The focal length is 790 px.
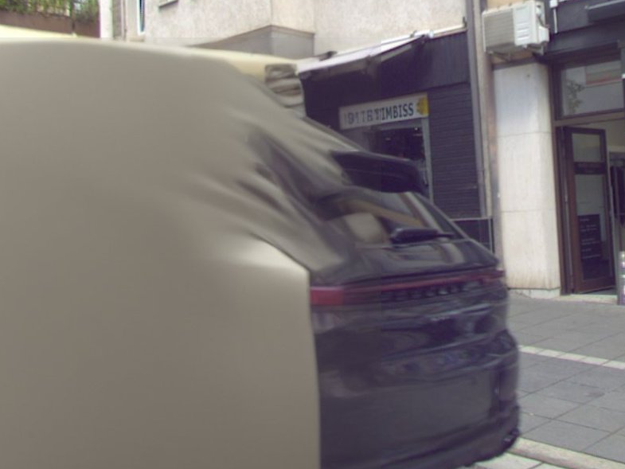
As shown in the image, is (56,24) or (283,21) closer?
(283,21)

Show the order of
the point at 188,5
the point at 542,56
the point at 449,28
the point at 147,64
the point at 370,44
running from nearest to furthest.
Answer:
the point at 542,56, the point at 449,28, the point at 370,44, the point at 188,5, the point at 147,64

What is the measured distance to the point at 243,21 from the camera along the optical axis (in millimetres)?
12221

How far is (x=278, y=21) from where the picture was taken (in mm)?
11863

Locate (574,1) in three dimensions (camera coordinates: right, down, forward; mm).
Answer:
(3146, -2704, 9062)

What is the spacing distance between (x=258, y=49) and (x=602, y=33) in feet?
18.2

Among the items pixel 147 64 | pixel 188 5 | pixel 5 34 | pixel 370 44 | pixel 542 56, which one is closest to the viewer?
pixel 542 56

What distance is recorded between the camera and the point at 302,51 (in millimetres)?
12571

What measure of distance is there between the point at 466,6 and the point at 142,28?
8495 mm

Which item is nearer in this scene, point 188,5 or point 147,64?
point 188,5

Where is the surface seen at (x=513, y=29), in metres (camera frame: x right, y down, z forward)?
(2.45, -2.41, 9.27)

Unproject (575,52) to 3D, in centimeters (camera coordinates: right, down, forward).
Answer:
(322, -214, 928)

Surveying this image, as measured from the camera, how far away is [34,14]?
75.2 feet

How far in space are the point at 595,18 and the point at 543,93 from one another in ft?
3.93

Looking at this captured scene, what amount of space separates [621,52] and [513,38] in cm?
130

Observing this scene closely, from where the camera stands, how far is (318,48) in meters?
12.3

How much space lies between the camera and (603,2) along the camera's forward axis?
8.56 meters

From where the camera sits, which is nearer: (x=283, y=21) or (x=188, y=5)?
(x=283, y=21)

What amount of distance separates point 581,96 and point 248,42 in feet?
16.8

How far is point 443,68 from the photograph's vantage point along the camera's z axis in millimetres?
10429

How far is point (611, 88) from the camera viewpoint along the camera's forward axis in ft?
34.2

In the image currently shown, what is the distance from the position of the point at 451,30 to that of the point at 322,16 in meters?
2.65

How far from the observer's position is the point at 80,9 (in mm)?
23697
